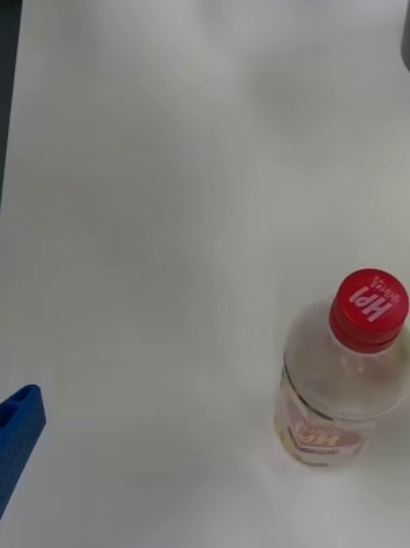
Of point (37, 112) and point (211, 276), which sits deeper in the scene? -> point (37, 112)
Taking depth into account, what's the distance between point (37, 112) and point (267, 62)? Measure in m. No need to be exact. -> 0.26 meters
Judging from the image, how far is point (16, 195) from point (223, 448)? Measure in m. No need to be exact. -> 0.31 meters
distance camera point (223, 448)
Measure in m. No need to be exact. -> 0.40 meters
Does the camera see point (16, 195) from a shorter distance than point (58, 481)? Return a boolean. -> false
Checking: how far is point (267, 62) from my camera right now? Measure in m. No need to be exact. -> 0.60 meters
